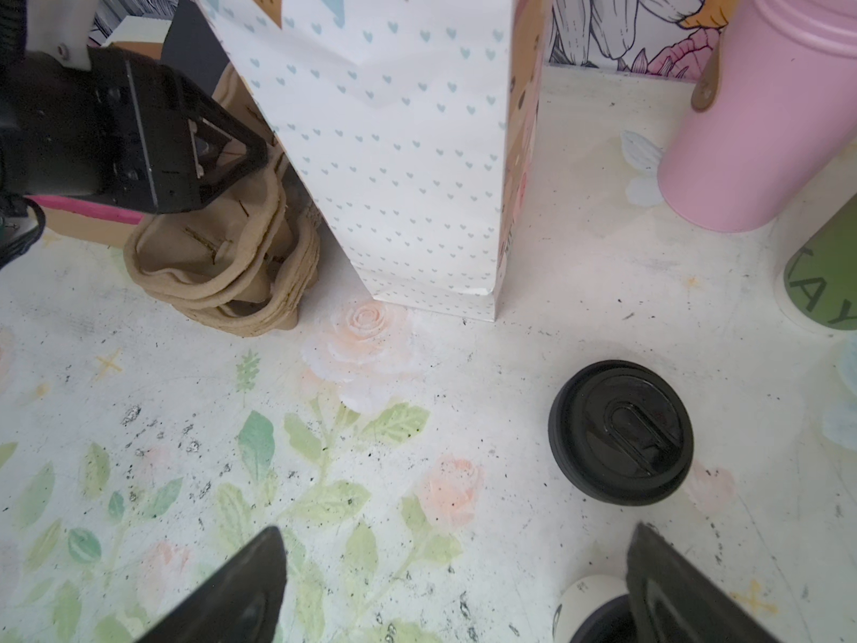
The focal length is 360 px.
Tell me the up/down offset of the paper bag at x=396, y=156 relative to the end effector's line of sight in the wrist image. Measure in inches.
up 3.3
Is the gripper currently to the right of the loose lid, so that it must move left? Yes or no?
No
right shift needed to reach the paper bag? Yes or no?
No
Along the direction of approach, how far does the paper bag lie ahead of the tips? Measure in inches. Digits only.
4.8
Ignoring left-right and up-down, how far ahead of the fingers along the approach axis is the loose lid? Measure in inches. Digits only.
4.6
